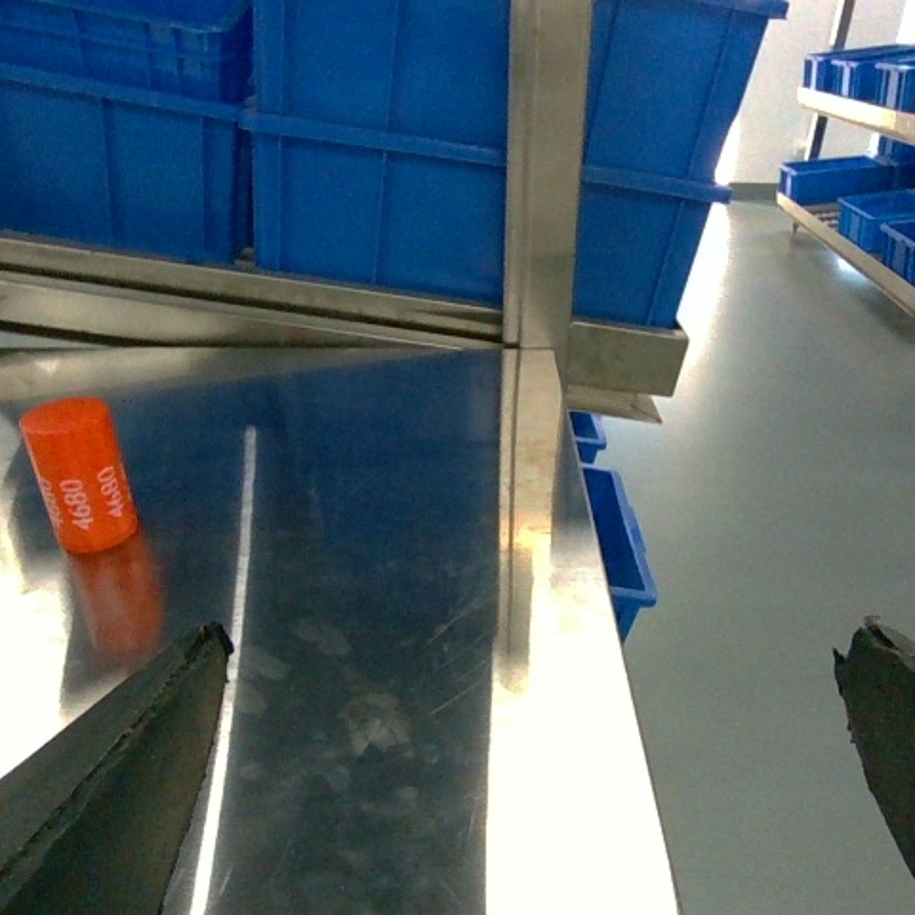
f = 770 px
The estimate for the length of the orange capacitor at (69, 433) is 0.09 m.
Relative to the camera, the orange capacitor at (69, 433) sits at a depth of 0.42 m.
